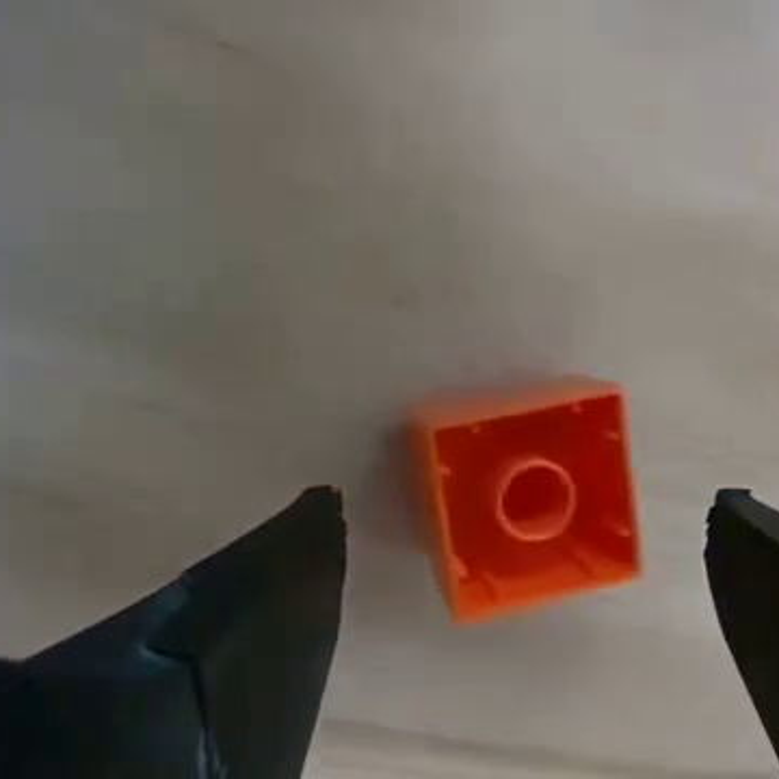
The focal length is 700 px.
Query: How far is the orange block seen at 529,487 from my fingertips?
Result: 0.5 cm
